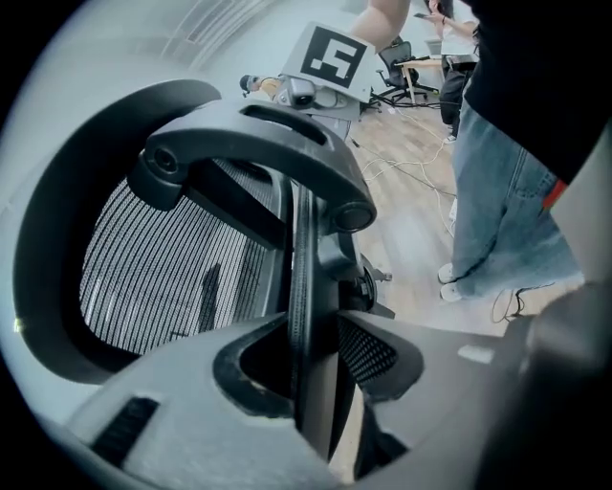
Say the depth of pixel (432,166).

979 mm

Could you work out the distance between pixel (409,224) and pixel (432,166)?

681 mm

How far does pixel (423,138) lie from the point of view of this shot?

1138 mm

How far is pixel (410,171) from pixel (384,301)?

1177 mm

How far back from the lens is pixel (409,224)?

947 mm

